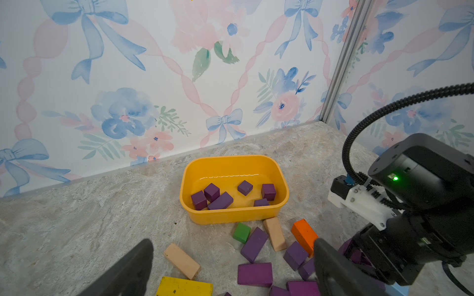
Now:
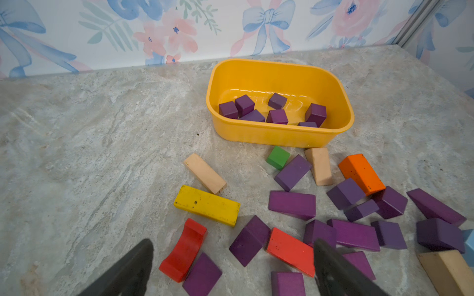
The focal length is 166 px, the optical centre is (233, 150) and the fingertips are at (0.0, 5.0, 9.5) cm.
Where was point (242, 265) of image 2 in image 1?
out of view
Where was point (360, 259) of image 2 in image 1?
out of view
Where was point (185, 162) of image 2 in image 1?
[165, 253]
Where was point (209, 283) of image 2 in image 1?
out of view
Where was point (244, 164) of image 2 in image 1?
[215, 244]
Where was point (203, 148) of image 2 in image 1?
[180, 236]
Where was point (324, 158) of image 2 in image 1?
[276, 227]
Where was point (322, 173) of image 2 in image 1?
[277, 240]
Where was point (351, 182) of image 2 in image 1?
[297, 246]
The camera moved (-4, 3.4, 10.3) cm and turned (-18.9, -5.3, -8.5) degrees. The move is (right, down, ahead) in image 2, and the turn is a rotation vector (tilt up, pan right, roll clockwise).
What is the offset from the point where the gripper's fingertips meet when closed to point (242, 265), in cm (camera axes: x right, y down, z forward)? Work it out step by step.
Same point in image 1: out of view, so can't triangulate
Depth by eye ≈ 20.9 cm
Right of the camera ≈ 1.2 cm
Down from the camera ≈ 13.6 cm
From the fingertips = (right, down, depth) - fingertips = (1.2, 13.6, 20.9) - (0.0, 5.0, 9.5) = (1.2, 8.6, 11.4) cm
Between the fingers? no
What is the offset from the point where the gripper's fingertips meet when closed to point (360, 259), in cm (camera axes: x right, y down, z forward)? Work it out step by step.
Same point in image 1: out of view, so can't triangulate
Depth by eye ≈ 20.7 cm
Right of the camera ≈ 15.9 cm
Down from the camera ≈ 12.7 cm
From the fingertips = (right, down, depth) - fingertips = (15.9, 12.7, 20.7) - (0.0, 5.0, 9.5) = (15.9, 7.7, 11.2) cm
Between the fingers? no
